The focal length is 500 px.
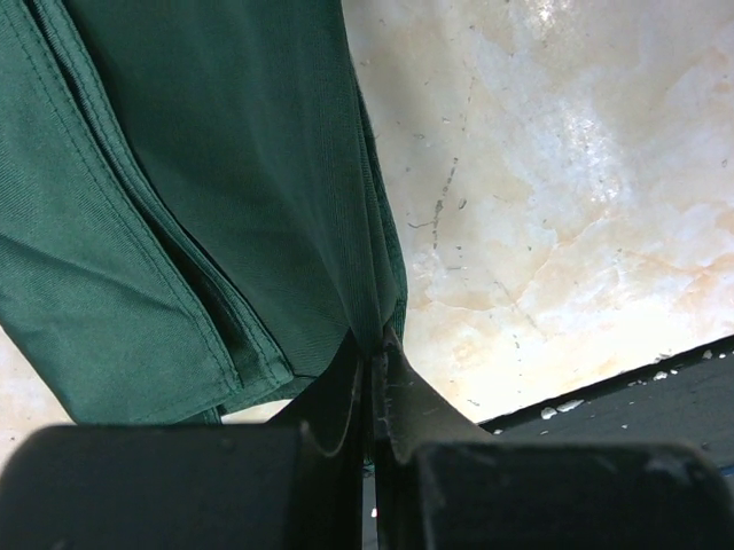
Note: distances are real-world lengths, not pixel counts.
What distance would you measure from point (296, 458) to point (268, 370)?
0.167 meters

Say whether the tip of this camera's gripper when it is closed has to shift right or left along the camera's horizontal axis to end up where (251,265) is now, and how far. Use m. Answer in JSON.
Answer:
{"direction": "left", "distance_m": 0.042}

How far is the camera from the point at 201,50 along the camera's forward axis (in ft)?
0.479

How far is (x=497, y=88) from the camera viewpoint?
0.152 meters

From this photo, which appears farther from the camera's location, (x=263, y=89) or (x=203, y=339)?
(x=203, y=339)

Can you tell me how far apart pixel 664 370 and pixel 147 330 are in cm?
20.3

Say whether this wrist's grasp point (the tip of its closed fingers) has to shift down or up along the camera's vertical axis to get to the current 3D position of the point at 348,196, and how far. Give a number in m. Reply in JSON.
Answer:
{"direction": "up", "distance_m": 0.039}

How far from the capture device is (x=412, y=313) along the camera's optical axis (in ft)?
0.614

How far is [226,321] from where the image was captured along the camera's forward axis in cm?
18.7

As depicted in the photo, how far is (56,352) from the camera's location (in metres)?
0.193

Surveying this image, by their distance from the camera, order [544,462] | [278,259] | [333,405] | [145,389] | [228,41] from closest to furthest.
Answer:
1. [544,462]
2. [333,405]
3. [228,41]
4. [278,259]
5. [145,389]

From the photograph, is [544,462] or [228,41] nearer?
[544,462]

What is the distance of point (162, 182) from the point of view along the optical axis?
16.5cm

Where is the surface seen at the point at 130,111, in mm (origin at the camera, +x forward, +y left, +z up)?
(156, 75, 51)

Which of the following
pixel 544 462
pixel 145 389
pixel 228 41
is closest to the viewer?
pixel 544 462

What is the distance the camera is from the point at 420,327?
0.623ft

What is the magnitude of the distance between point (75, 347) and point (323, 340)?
0.321 ft

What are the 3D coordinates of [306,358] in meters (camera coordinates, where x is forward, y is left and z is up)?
(0.190, 0.023, -0.032)

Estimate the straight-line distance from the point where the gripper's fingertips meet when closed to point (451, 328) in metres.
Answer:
0.051

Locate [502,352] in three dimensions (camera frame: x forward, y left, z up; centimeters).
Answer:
(19.4, -5.3, -3.0)

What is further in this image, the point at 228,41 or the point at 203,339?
the point at 203,339

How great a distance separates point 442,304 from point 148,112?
11.9cm

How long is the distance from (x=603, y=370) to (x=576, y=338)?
20 millimetres

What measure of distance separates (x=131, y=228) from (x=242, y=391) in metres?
0.076

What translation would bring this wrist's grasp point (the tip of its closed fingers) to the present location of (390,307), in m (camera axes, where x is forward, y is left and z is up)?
(0.028, -0.007, 0.008)

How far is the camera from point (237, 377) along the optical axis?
7.69 inches

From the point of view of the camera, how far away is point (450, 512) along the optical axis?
3.0 cm
